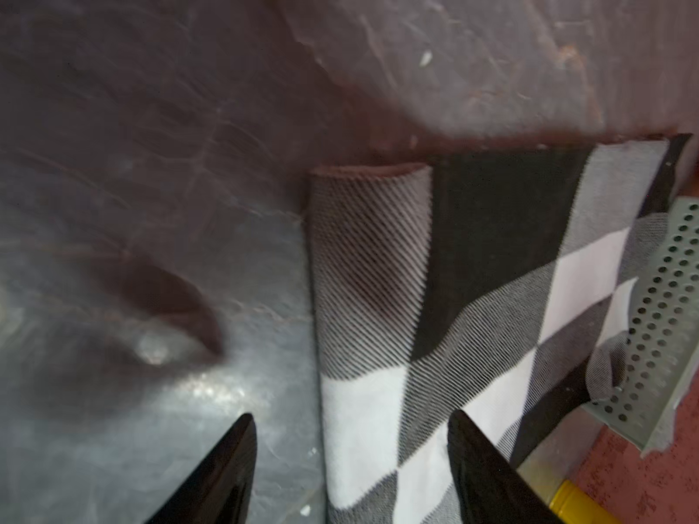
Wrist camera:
**Question:** what is distance of the scarf located at x=390, y=318 to the camera
Give it in metres. Just the number.
**Answer:** 0.113

**Question:** Determine whether point x=430, y=229 or point x=494, y=367 is closer to the camera.
**Answer:** point x=430, y=229

**Question:** Along the viewing direction, how far away is point x=379, y=132, in metres? Just the number.
**Answer:** 0.114

**Question:** In terms of distance from the camera, by what margin does point x=526, y=117 exceed point x=280, y=320, in metres? Just the number.
**Answer:** 0.049

**Question:** how far away is point x=306, y=69 from the camera in this shot
Give it in metres. Just the number.
**Answer:** 0.092

**Question:** The scarf located at x=390, y=318 and point x=468, y=440: distance, in metres? Just the number.
**Answer:** 0.045

